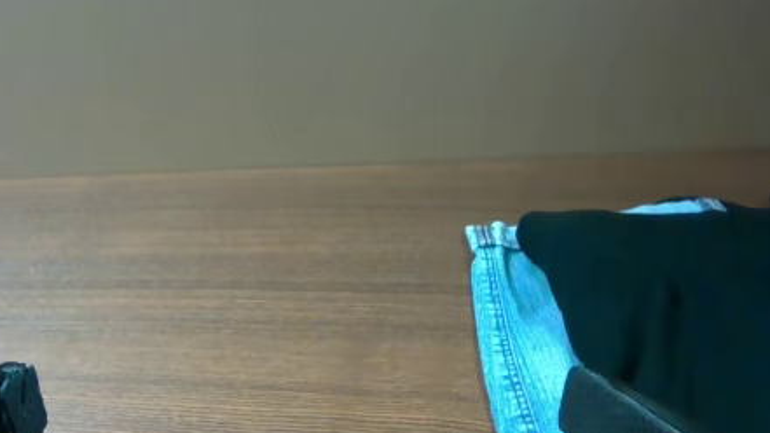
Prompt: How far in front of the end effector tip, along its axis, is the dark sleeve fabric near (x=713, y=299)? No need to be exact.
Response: That'd be 21 centimetres.

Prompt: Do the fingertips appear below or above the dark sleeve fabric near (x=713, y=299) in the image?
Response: In the image, the fingertips are below the dark sleeve fabric near (x=713, y=299).

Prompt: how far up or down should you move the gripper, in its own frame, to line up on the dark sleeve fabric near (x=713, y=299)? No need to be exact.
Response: Go 13 centimetres down.

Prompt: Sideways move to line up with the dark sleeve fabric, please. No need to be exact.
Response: From here, 25 centimetres right.

